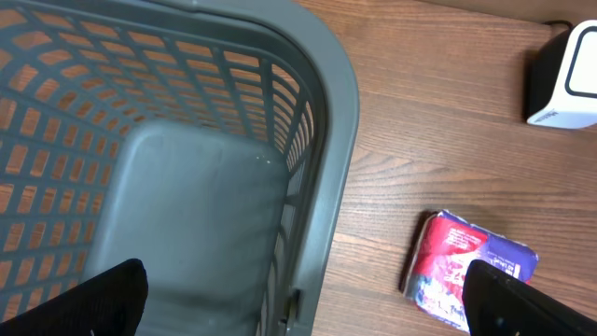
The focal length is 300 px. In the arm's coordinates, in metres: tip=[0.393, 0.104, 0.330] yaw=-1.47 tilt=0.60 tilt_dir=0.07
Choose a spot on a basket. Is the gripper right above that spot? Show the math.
Basket: at (326, 140)
Spot straight below the gripper: (295, 255)
Gap right in the picture ≈ 0.015 m
Gap up in the picture ≈ 0.056 m
Picture right, in the arm's axes = (cos(yaw), sin(yaw)) = (cos(-1.47), sin(-1.47)) = (0.101, -0.995)
Picture up, in the arm's axes = (-sin(yaw), cos(yaw)) = (0.995, 0.101)
Move = gap right × picture right + gap up × picture up = 0.015 × (0.101, -0.995) + 0.056 × (0.995, 0.101) = (0.057, -0.009) m
Target = tip + move = (0.393, 0.104) + (0.057, -0.009) = (0.450, 0.095) m
Distance to move = √(0.057² + (-0.009)²) = 0.058 m
Lined up (within 0.02 m)? 0.058 ≥ 0.02, so no
